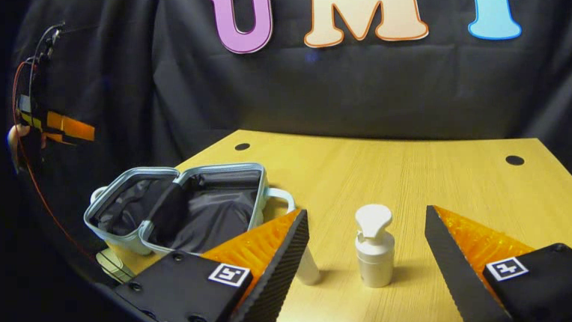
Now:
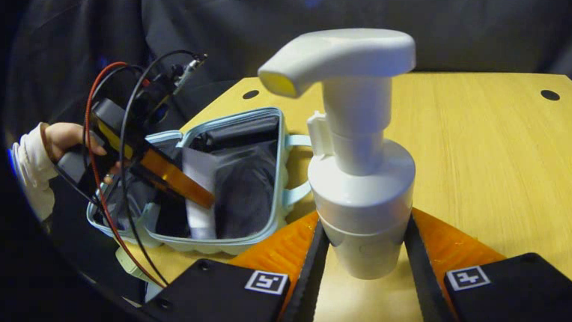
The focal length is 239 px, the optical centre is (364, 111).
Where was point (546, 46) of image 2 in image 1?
[516, 114]
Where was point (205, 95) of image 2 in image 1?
[202, 139]
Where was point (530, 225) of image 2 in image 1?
hidden
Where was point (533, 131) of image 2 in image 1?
[488, 196]
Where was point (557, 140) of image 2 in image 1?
[512, 203]
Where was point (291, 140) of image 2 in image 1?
[269, 191]
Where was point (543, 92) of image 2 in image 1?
[508, 157]
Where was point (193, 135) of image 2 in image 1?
[188, 175]
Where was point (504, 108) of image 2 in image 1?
[465, 174]
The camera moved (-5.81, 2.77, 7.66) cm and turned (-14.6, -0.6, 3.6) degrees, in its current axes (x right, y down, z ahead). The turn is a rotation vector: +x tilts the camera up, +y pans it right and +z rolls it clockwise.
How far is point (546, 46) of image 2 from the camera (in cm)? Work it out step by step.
In image 1: (516, 114)
Lens distortion: too large to triangulate
Depth: about 53.7 cm
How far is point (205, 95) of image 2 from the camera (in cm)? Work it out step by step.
In image 1: (202, 139)
Lens distortion: too large to triangulate
Depth: about 77.6 cm
